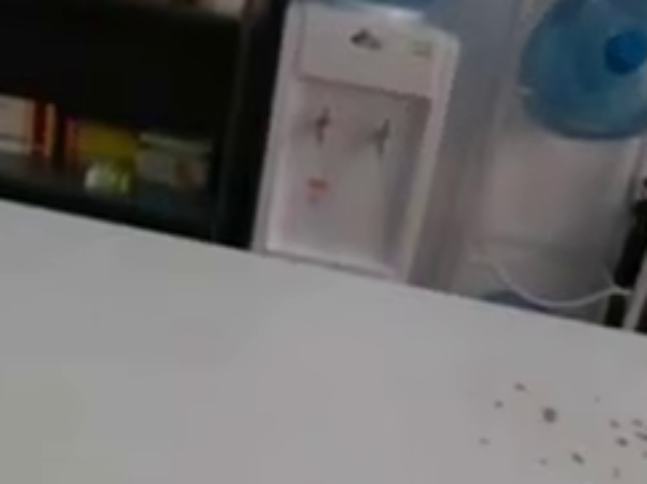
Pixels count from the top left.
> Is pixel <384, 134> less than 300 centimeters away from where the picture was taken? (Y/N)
Y
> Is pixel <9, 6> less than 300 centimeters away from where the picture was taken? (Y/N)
Y
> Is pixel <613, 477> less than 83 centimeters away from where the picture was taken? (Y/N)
Y
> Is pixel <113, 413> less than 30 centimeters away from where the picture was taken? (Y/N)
N
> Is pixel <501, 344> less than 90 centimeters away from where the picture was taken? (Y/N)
Y
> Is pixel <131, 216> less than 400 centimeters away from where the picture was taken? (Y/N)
Y
